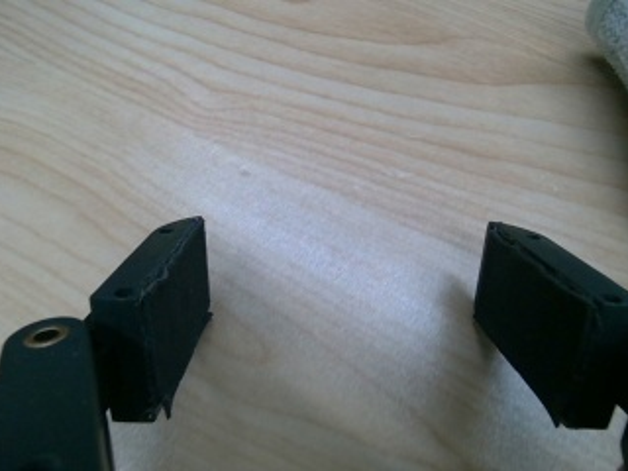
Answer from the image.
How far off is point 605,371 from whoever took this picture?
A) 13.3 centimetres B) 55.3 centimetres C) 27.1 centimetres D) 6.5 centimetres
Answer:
D) 6.5 centimetres
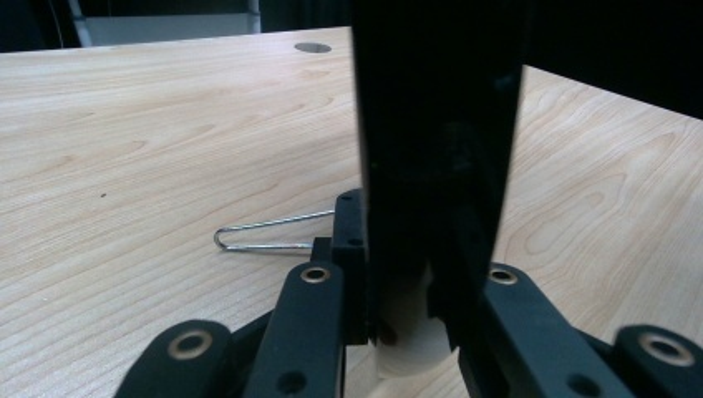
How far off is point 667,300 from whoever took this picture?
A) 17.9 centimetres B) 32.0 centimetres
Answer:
A) 17.9 centimetres
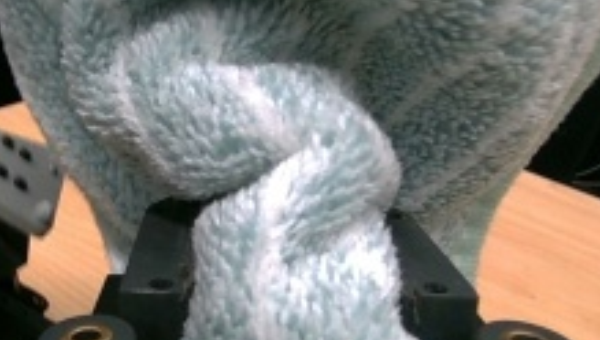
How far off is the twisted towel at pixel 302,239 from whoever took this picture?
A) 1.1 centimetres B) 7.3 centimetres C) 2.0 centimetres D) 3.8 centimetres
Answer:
B) 7.3 centimetres
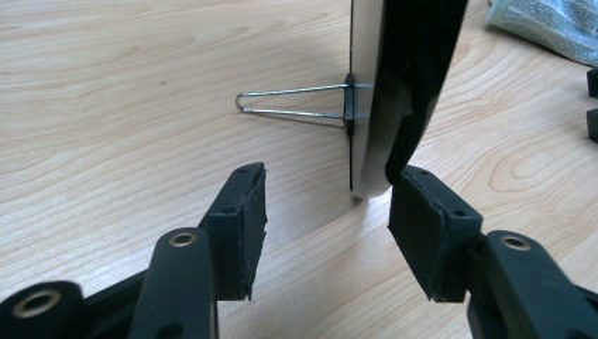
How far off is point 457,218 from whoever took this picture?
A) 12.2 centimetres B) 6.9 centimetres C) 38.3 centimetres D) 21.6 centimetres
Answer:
B) 6.9 centimetres
